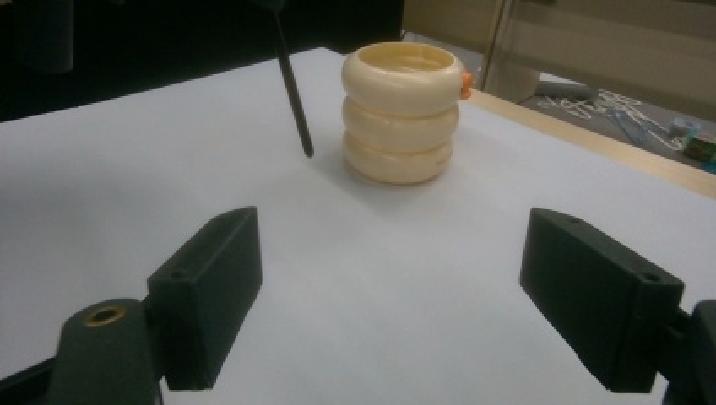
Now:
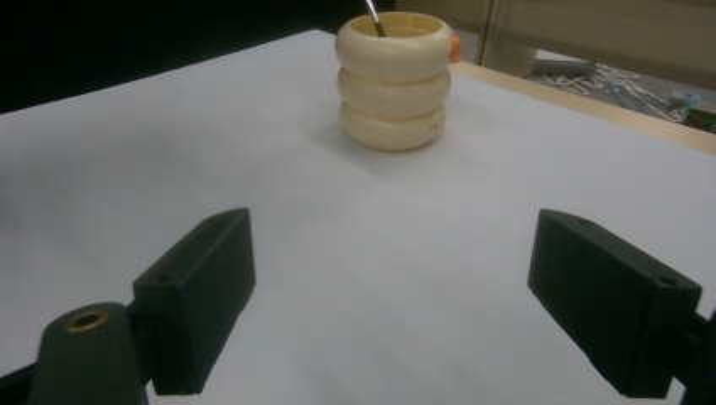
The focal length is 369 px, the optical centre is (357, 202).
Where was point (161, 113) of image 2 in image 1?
[160, 131]
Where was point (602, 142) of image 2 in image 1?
[610, 184]
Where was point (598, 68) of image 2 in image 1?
[601, 93]
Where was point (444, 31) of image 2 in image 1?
[455, 66]
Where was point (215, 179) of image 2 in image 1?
[211, 207]
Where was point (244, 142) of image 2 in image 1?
[243, 167]
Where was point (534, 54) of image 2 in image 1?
[538, 76]
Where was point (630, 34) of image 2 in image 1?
[634, 63]
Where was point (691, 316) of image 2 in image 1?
on the gripper
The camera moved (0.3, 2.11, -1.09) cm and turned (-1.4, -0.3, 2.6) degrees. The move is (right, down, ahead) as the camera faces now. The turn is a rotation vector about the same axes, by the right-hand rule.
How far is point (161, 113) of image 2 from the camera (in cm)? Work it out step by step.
Match in image 1: (160, 131)
Lens distortion: small
Corrected for the turn = (160, 131) rotated by (1.4, 0.3, -2.6) degrees = (158, 131)
Parallax in y = 131 - 113 = 18 px
Pixels from centre = 131 - 202 = -71 px
Depth = (focal length * move down - pixels from centre * move ahead) / parallax = (369 * 2.11 - (-71) * (-1.09)) / 18 = (778.59 - 77.39) / 18 = 701.2 / 18 = 39.0 cm
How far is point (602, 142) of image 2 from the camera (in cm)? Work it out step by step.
Match in image 1: (610, 184)
Lens distortion: small
Corrected for the turn = (610, 184) rotated by (1.4, 0.3, -2.6) degrees = (612, 163)
Parallax in y = 163 - 142 = 21 px
Pixels from centre = 163 - 202 = -39 px
Depth = (focal length * move down - pixels from centre * move ahead) / parallax = (369 * 2.11 - (-39) * (-1.09)) / 21 = (778.59 - 42.51) / 21 = 736.08 / 21 = 35.1 cm
